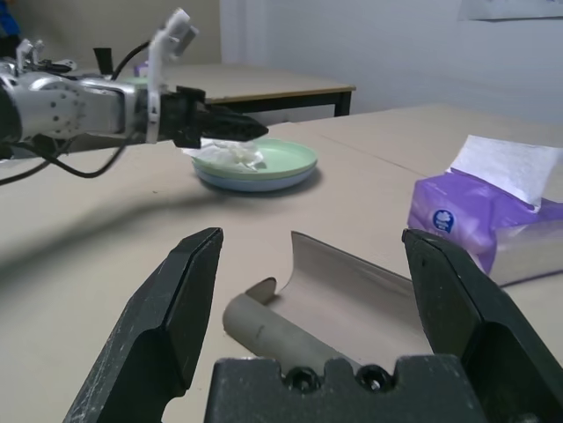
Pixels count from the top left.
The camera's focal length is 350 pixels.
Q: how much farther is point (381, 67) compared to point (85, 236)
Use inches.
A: 57.4
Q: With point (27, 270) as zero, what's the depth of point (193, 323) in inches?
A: -8.5
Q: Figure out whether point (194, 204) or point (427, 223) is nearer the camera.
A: point (427, 223)
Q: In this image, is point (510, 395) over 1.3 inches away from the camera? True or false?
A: True.
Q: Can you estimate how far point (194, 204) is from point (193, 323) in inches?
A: 14.2
